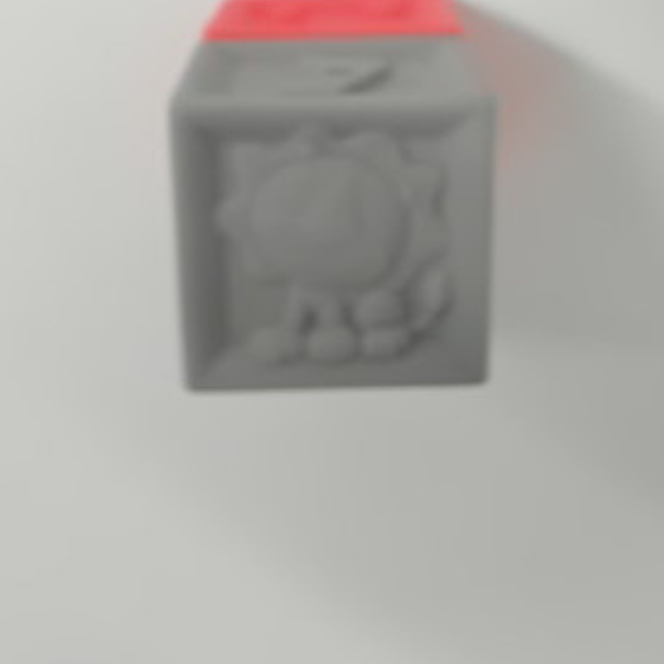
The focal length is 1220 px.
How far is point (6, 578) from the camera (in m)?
0.346
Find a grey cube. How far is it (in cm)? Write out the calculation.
Position in the image: (332, 121)
Opposite edges: (177, 191), (491, 191)
Span in pixels = 491 − 177 = 314 px
Actual span ≈ 5.4 cm
Distance from the camera = focal length × actual span / span in pixels = 1220 × 5.4 / 314 = 21.0 cm
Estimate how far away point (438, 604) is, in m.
0.349
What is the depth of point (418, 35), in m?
0.249
